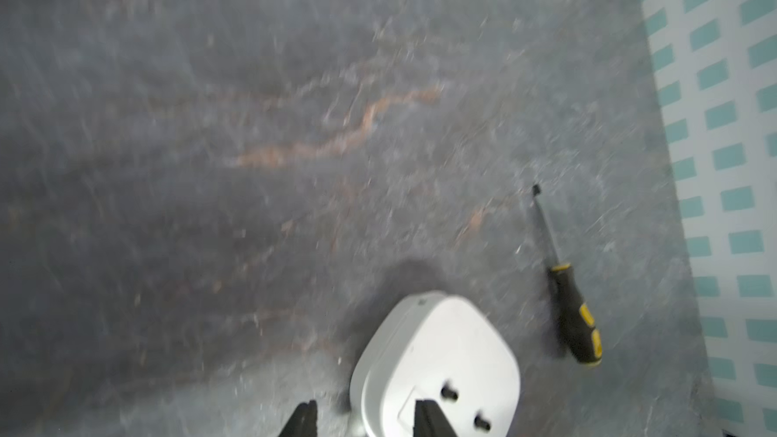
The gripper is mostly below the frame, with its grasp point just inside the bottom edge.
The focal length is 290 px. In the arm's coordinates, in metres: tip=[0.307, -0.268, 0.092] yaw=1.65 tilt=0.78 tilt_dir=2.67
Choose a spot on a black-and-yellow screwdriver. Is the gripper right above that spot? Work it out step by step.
Black-and-yellow screwdriver: pixel (574, 317)
Where the gripper would land: (297, 374)
Offset right in the picture ≈ 0.238 m
Offset up in the picture ≈ 0.026 m
Picture right, in the arm's axes = (cos(yaw), sin(yaw)) = (cos(1.65), sin(1.65)) = (-0.079, 0.997)
Picture up, in the arm's axes = (-sin(yaw), cos(yaw)) = (-0.997, -0.079)
Move = offset right × picture right + offset up × picture up = 0.238 × (-0.079, 0.997) + 0.026 × (-0.997, -0.079) = (-0.045, 0.235) m
New position = tip + move = (0.307, -0.268) + (-0.045, 0.235) = (0.262, -0.033) m
Length of the move = √((-0.045)² + 0.235²) = 0.239 m
Lined up (within 0.02 m)? 0.239 ≥ 0.02, so no
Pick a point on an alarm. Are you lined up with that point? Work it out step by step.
Alarm: pixel (437, 363)
Where the gripper would land: (297, 374)
Offset right in the picture ≈ 0.067 m
Offset up in the picture ≈ 0.006 m
Picture right, in the arm's axes = (cos(yaw), sin(yaw)) = (cos(1.65), sin(1.65)) = (-0.079, 0.997)
Picture up, in the arm's axes = (-sin(yaw), cos(yaw)) = (-0.997, -0.079)
Move = offset right × picture right + offset up × picture up = 0.067 × (-0.079, 0.997) + 0.006 × (-0.997, -0.079) = (-0.011, 0.066) m
New position = tip + move = (0.307, -0.268) + (-0.011, 0.066) = (0.296, -0.202) m
Length of the move = √((-0.011)² + 0.066²) = 0.067 m
Lined up (within 0.02 m)? 0.067 ≥ 0.02, so no
